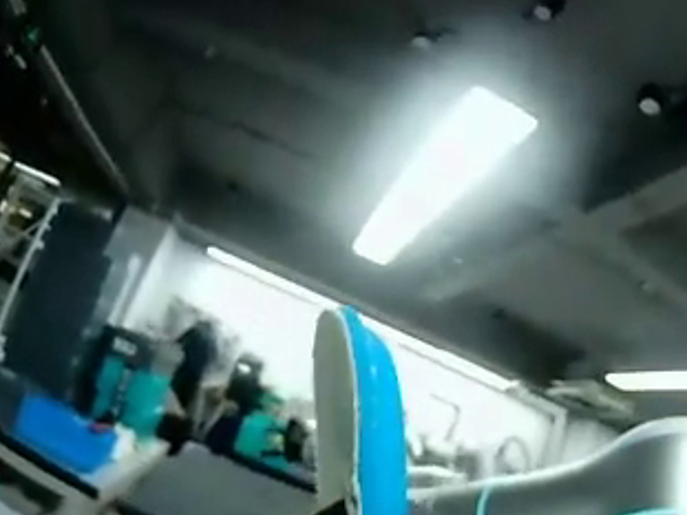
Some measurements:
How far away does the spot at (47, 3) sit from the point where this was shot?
The camera is 2333 millimetres from the spot at (47, 3).
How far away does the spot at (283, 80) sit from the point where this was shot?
The camera is 2873 millimetres from the spot at (283, 80).
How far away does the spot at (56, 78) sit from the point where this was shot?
The camera is 2789 millimetres from the spot at (56, 78).
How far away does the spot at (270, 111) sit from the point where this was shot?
The camera is 3202 millimetres from the spot at (270, 111).
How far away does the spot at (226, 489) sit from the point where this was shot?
The camera is 1767 millimetres from the spot at (226, 489).
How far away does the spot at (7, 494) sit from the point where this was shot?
The camera is 1182 millimetres from the spot at (7, 494).
